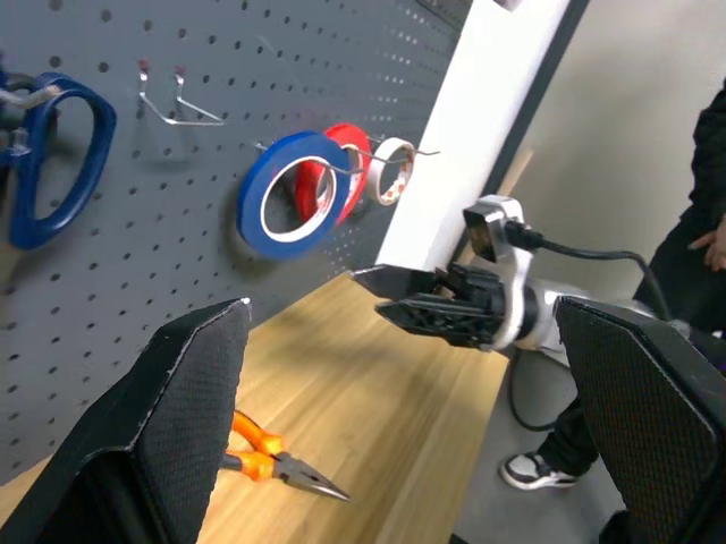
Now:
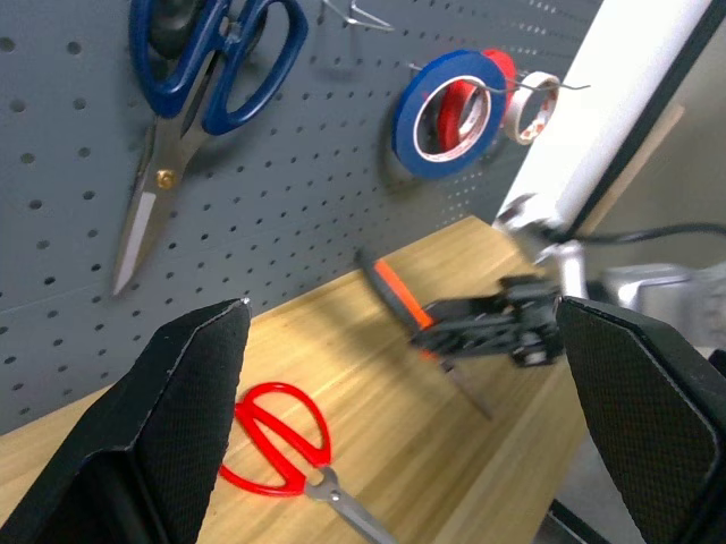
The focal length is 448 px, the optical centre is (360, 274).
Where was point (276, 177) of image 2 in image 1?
[106, 277]
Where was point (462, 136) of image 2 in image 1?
[318, 207]
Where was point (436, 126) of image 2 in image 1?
[294, 197]
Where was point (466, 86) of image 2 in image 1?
[316, 163]
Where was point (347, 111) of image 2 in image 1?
[188, 198]
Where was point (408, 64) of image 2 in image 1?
[255, 144]
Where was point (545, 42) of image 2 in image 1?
[398, 109]
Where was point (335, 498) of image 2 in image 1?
out of view
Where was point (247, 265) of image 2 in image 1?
[83, 373]
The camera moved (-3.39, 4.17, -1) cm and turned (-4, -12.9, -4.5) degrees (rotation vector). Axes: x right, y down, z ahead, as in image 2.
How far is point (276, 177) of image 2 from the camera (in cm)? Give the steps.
Same point in image 1: (106, 277)
Lens distortion: small
Without the rotation = (106, 277) rotated by (4, 12.9, 4.5) degrees = (227, 232)
Disparity in y = 232 - 177 = 55 px
Pixels from centre = 232 - 274 = -42 px
Depth = (focal length * move down - pixels from centre * move ahead) / disparity = (448 * 4.17 - (-42) * (-1)) / 55 = (1868.16 - 42) / 55 = 1826.16 / 55 = 33.2 cm
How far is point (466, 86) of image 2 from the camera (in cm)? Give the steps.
Same point in image 1: (316, 163)
Lens distortion: small
Without the rotation = (316, 163) rotated by (4, 12.9, 4.5) degrees = (428, 129)
Disparity in y = 129 - 86 = 43 px
Pixels from centre = 129 - 274 = -145 px
Depth = (focal length * move down - pixels from centre * move ahead) / disparity = (448 * 4.17 - (-145) * (-1)) / 43 = (1868.16 - 145) / 43 = 1723.16 / 43 = 40.1 cm
